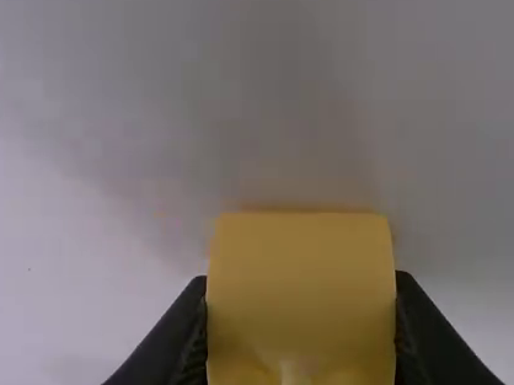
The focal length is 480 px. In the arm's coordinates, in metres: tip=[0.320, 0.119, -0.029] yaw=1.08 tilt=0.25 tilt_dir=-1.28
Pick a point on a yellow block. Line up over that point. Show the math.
Yellow block: pixel (299, 297)
Spot straight below the gripper: (303, 301)
Offset right in the image: about 0.001 m
Offset up in the image: about 0.012 m
Image right, in the arm's axes = (cos(yaw), sin(yaw)) = (cos(1.08), sin(1.08)) = (0.471, 0.882)
Image up, in the arm's axes = (-sin(yaw), cos(yaw)) = (-0.882, 0.471)
Move = offset right * image right + offset up * image up = 0.001 * (0.471, 0.882) + 0.012 * (-0.882, 0.471) = (-0.010, 0.007) m
Target = tip + move = (0.320, 0.119) + (-0.010, 0.007) = (0.310, 0.126) m
Length of the move = sqrt((-0.010)^2 + 0.007^2) = 0.012 m
Lined up already (within 0.02 m)? 0.012 < 0.02, so yes
